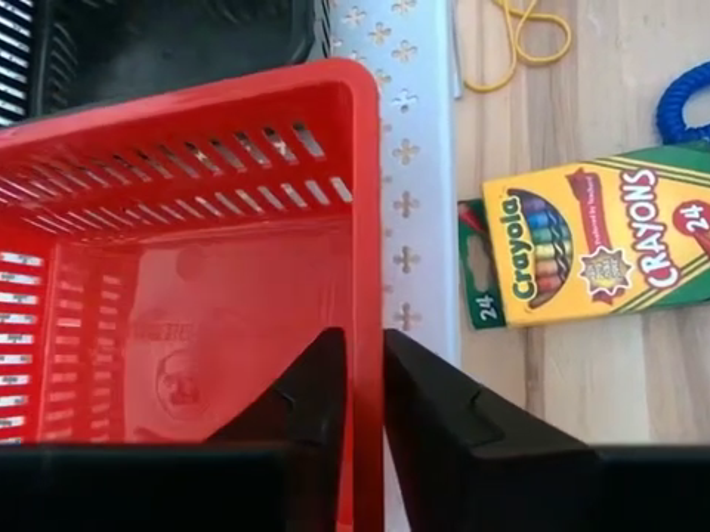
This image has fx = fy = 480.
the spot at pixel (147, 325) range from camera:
17 cm
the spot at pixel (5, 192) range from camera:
14 cm
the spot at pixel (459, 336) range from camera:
13 cm
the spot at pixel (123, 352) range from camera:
17 cm
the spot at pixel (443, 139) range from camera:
14 cm
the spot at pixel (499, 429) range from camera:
6 cm
